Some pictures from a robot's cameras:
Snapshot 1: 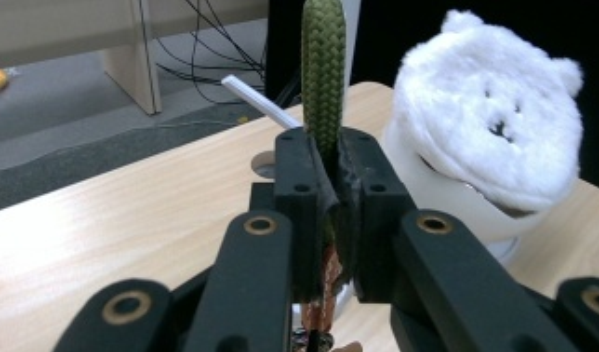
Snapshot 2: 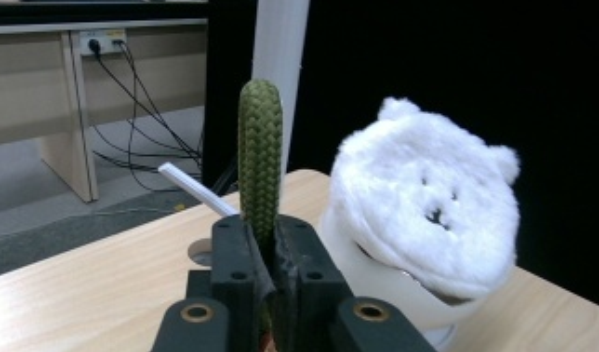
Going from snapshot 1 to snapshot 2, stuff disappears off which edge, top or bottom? bottom
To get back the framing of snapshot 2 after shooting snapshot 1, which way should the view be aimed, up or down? up
